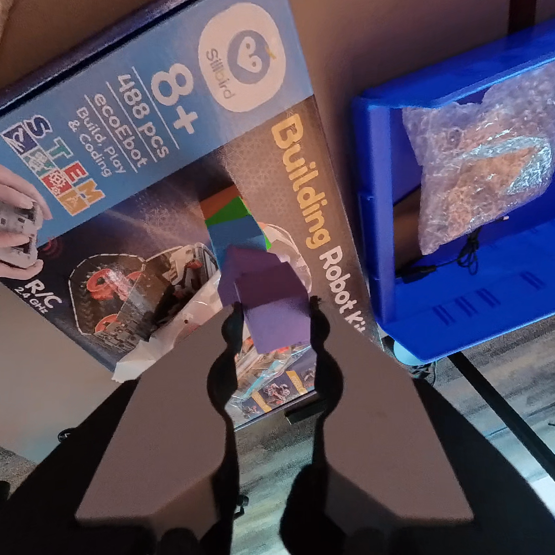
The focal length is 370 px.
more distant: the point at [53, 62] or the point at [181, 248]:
The point at [181, 248]
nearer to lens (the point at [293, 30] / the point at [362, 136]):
The point at [293, 30]
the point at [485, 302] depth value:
35 cm
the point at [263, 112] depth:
23 cm
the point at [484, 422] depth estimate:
222 cm
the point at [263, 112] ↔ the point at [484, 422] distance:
260 cm
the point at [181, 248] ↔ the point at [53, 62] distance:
11 cm
